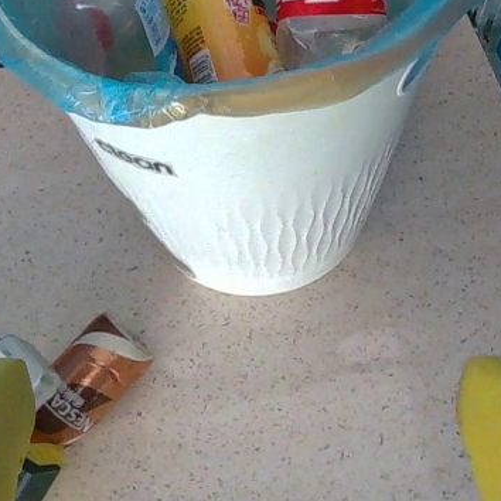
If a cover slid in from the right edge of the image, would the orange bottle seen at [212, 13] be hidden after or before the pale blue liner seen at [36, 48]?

Before.

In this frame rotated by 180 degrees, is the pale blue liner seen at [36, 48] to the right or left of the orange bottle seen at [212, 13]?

Right.

